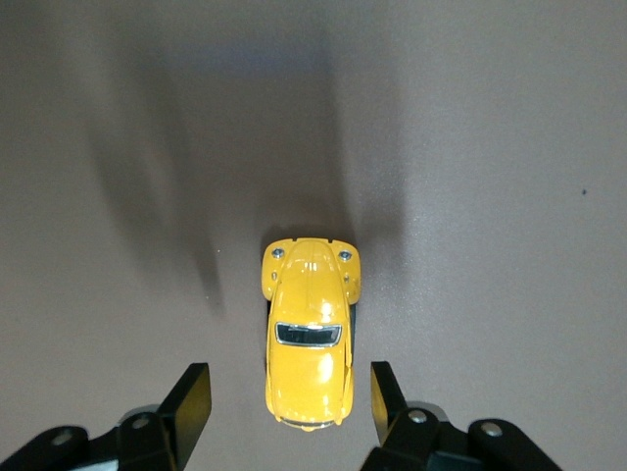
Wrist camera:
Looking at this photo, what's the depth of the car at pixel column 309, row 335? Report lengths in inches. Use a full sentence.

From the lens, the car at pixel column 309, row 335 is about 6.2 in away.

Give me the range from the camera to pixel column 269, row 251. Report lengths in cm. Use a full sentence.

The camera sees pixel column 269, row 251 at a depth of 17.0 cm.

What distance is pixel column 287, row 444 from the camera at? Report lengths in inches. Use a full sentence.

Pixel column 287, row 444 sits 8.6 in from the camera.

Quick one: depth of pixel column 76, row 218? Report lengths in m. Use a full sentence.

The camera is separated from pixel column 76, row 218 by 0.186 m.

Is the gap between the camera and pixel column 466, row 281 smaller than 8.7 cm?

No

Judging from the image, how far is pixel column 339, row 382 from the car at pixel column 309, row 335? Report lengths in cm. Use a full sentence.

The Euclidean distance from pixel column 339, row 382 to the car at pixel column 309, row 335 measures 2.5 cm.

